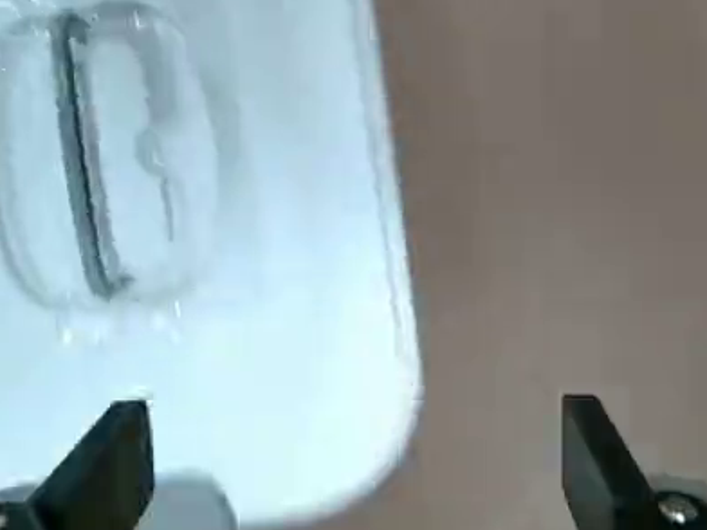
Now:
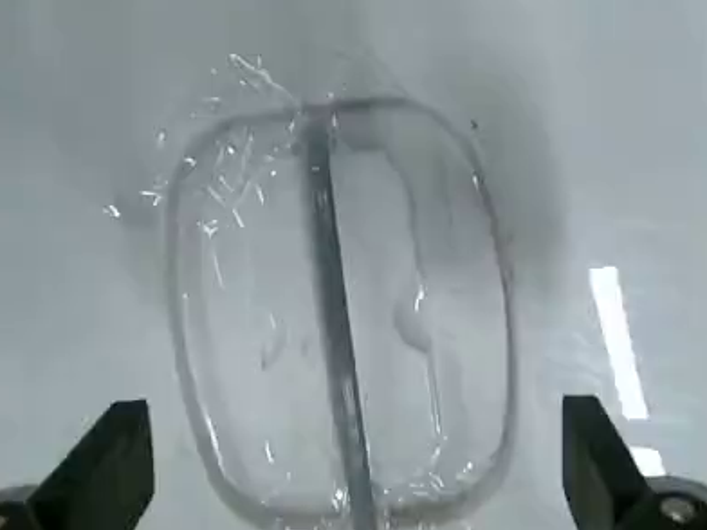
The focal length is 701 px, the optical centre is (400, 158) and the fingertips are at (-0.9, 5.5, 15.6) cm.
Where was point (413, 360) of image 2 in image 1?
[151, 184]
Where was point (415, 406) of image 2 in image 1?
[154, 218]
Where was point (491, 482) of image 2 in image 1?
[207, 270]
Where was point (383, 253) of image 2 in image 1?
[127, 107]
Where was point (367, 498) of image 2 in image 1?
[120, 286]
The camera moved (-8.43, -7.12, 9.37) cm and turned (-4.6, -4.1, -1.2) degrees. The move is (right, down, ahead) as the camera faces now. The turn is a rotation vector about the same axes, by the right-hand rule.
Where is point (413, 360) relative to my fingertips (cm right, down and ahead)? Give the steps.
Match in image 1: (151, 184)
Lens distortion: small
Corrected for the turn = (151, 184) rotated by (4.6, 4.1, 1.2) degrees = (206, 123)
Disparity in y = 123 - 360 = -237 px
Pixels from centre = 123 - 158 = -35 px
Depth = (focal length · move down - pixels from centre · move ahead) / disparity = (701 · (-7.12) - (-35) · 9.37) / (-237) = (-4991.12 - (-327.95)) / (-237) = -4663.17 / (-237) = 19.7 cm
Right of the camera = (x - centre x) · depth / focal length = (413 - 400) · 19.7 / 701 = 0.4 cm
Down from the camera = (y - centre y) · depth / focal length = (360 - 158) · 19.7 / 701 = 5.7 cm
Offset = (right, down, depth) - fingertips = (0.4, 5.7, 19.7) - (-0.9, 5.5, 15.6) = (1.3, 0.2, 4.1) cm
If I closed now, would that point be between the fingertips? no
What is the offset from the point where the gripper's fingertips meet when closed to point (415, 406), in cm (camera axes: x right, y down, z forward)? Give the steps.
Match in image 1: (154, 218)
Lens distortion: small
Corrected for the turn = (154, 218) rotated by (4.6, 4.1, 1.2) degrees = (209, 156)
Disparity in y = 156 - 406 = -250 px
Pixels from centre = 156 - 158 = -2 px
Depth = (focal length · move down - pixels from centre · move ahead) / disparity = (701 · (-7.12) - (-2) · 9.37) / (-250) = (-4991.12 - (-18.74)) / (-250) = -4972.38 / (-250) = 19.9 cm
Right of the camera = (x - centre x) · depth / focal length = (415 - 400) · 19.9 / 701 = 0.4 cm
Down from the camera = (y - centre y) · depth / focal length = (406 - 158) · 19.9 / 701 = 7.0 cm
Offset = (right, down, depth) - fingertips = (0.4, 7.0, 19.9) - (-0.9, 5.5, 15.6) = (1.3, 1.5, 4.3) cm
If I closed now, would that point be between the fingertips? no
